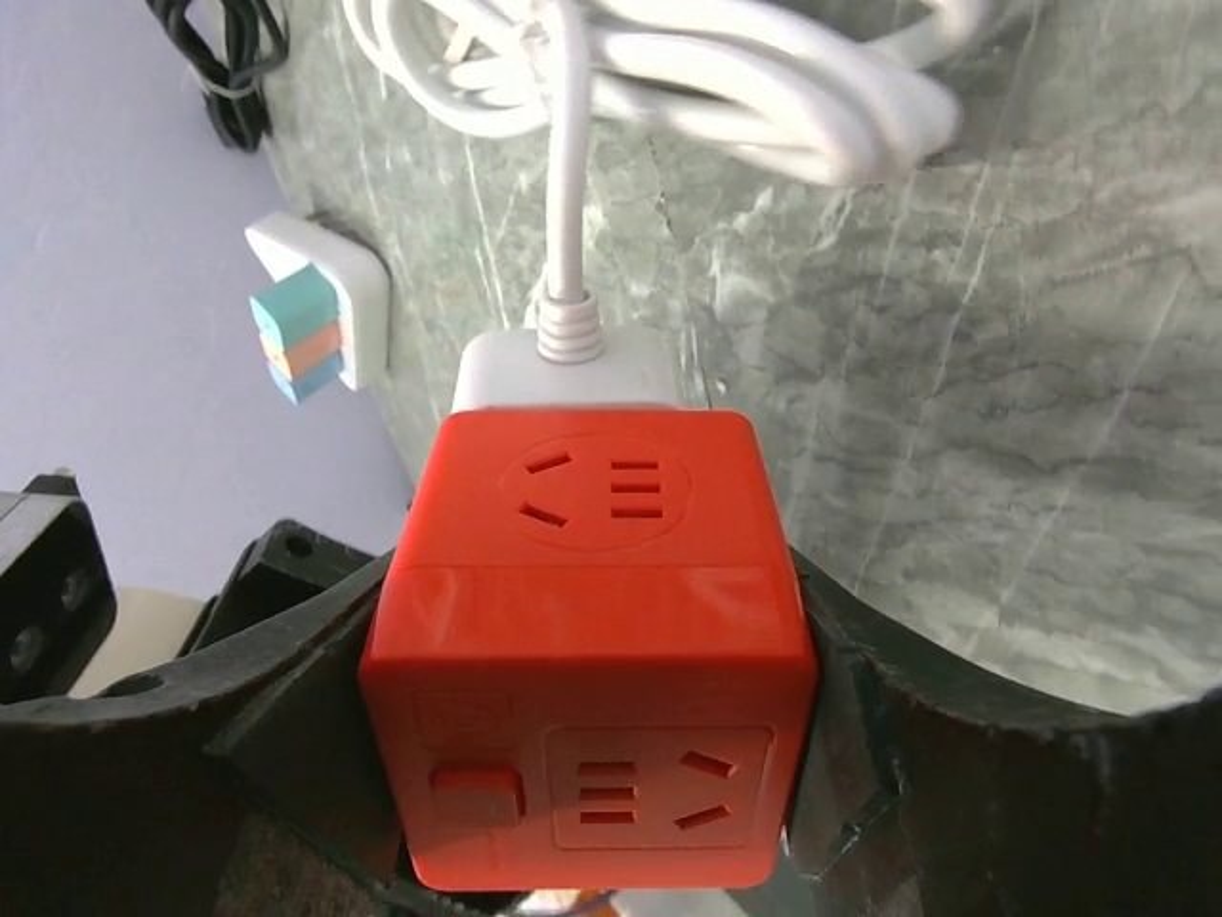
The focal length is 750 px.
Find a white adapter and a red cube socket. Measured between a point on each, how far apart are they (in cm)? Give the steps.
White adapter: at (291, 243), depth ≈ 48.3 cm
Red cube socket: at (587, 667), depth ≈ 9.1 cm
Difference across the image ≈ 26.7 cm
Depth difference = 48.3 - 9.1 = 39.2 cm
Total distance = √(difference across the image² + depth difference²) = √(26.7² + 39.2²) = 47.4 cm
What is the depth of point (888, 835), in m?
0.070
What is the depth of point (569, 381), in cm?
14.0
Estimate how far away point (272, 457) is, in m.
0.707
